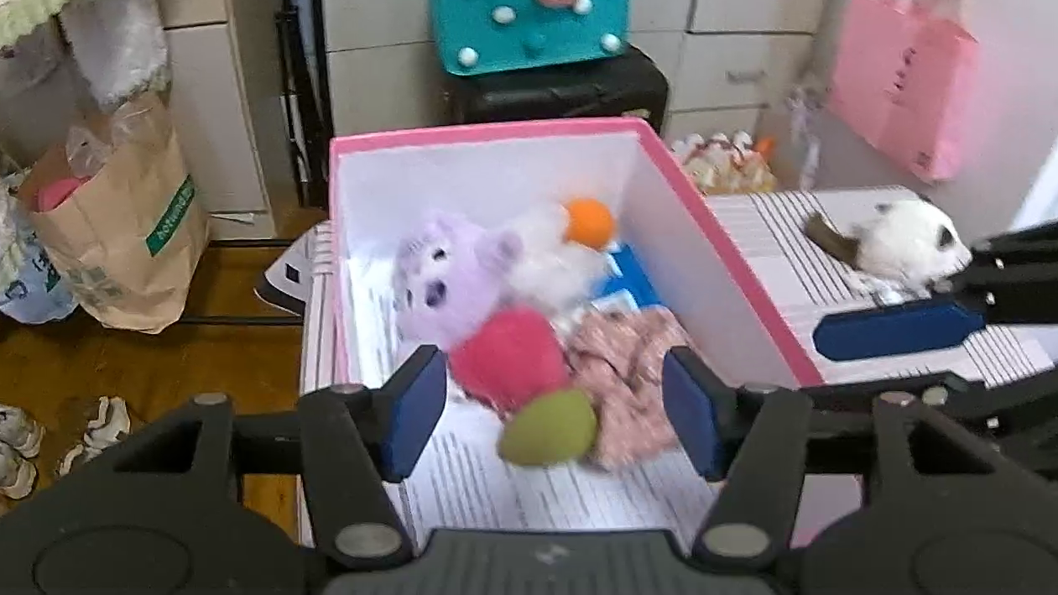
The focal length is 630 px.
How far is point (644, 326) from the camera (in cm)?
35.7
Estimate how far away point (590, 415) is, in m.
0.314
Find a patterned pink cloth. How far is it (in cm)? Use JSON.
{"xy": [632, 376], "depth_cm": 33.5}
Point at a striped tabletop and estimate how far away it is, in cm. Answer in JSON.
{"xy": [787, 233], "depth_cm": 51.6}
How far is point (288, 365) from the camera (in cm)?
110.4
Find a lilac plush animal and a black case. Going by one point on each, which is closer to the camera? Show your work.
Lilac plush animal: pixel (451, 279), depth ≈ 33.0 cm
Black case: pixel (556, 91), depth ≈ 94.0 cm
Depths: 33.0 < 94.0
Answer: lilac plush animal
